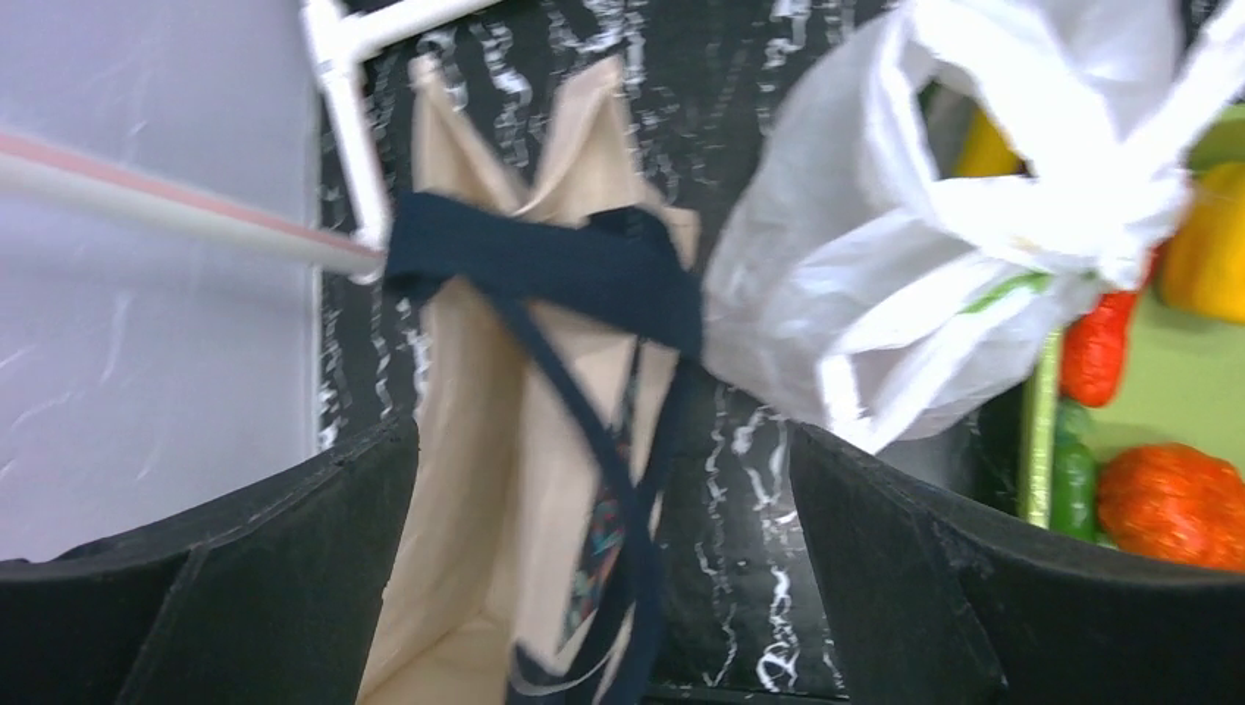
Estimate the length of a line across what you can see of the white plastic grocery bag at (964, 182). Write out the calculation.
True size ≈ 20.0 cm
Edges: (787, 98), (1144, 269)
Size in the image = √((1144 − 787)² + (269 − 98)²) = 396 px
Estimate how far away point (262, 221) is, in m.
0.359
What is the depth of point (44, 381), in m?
0.369
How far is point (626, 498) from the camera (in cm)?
22.9
